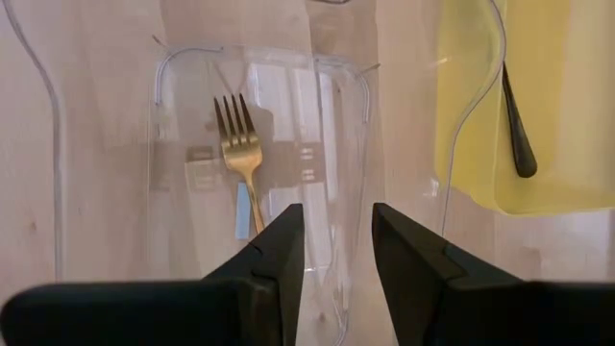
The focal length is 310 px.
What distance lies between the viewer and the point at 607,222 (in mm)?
279

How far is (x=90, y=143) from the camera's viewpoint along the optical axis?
7.62 inches

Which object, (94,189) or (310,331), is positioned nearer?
(94,189)

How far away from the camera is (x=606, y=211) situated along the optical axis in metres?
0.28

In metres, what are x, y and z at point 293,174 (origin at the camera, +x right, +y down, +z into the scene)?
(-0.008, 0.000, 0.220)

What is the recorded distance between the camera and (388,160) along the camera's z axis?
9.10 inches

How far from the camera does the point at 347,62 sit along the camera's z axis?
0.22 m

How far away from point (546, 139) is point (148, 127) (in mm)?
305

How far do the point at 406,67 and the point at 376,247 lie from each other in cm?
16.9

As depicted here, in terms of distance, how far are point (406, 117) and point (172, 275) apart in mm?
200

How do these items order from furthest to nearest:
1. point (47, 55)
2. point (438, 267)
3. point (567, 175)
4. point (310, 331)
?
1. point (567, 175)
2. point (310, 331)
3. point (47, 55)
4. point (438, 267)

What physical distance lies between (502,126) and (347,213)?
0.14 m

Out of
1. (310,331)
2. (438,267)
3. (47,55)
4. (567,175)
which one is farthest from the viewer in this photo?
(567,175)

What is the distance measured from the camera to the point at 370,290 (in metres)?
0.24

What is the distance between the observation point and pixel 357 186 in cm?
23.0

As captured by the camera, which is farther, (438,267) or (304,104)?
(304,104)

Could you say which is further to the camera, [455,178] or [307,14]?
[455,178]

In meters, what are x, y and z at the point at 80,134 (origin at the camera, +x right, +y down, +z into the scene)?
(-0.140, -0.025, 0.192)

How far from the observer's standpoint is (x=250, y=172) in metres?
0.21

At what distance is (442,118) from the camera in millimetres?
233

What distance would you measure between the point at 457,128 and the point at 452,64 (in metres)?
0.05

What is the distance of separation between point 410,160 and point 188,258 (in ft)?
0.57

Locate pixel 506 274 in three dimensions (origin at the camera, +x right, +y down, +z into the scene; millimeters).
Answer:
(40, 20, 62)
